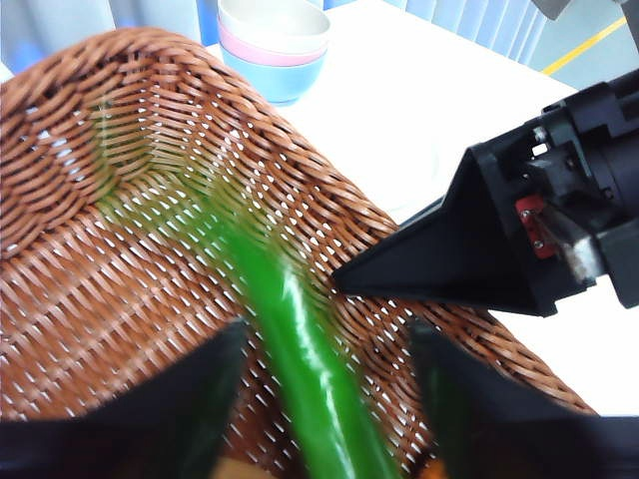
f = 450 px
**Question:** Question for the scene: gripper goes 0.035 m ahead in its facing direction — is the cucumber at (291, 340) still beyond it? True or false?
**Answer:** true

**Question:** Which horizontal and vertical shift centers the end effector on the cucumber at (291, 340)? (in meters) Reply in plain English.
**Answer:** Needs 0.018 m to the left and 0.059 m down to point at the cucumber at (291, 340).

